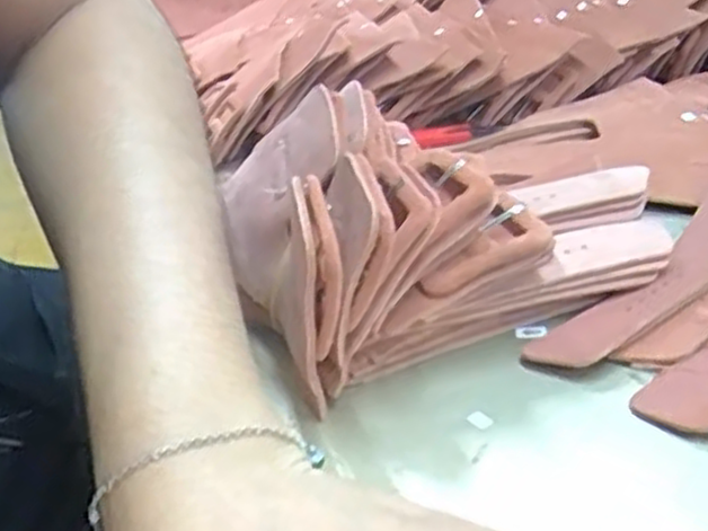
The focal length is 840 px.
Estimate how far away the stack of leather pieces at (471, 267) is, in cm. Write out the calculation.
Endpoints: (257, 321), (640, 166)
True span ≈ 17.3 cm
Span in pixels = sqrt((640 - 257)^2 + (321 - 166)^2) = 413 px
Depth = focal length * true span / span in pixels = 840 * 17.3 / 413 = 35.2 cm
